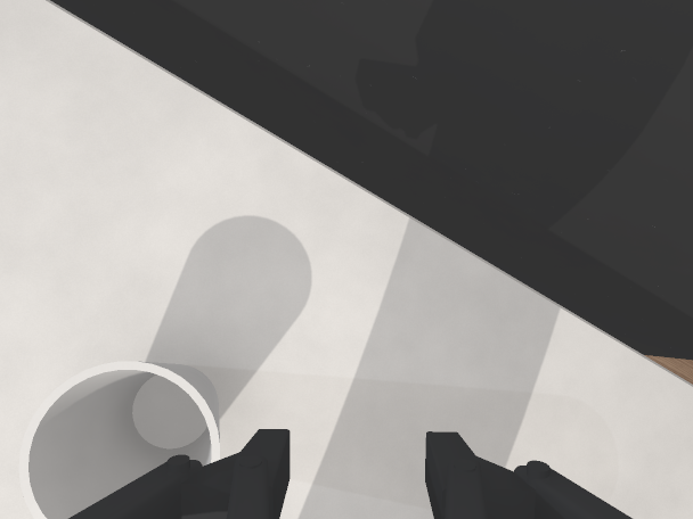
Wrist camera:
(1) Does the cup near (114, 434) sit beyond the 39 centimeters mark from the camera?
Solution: No.
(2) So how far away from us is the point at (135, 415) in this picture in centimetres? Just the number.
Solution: 27.4
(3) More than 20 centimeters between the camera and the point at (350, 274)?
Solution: Yes.
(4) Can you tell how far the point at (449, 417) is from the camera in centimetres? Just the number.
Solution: 30.1
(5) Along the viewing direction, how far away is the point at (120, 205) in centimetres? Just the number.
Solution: 28.8
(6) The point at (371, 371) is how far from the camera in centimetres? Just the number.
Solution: 29.8
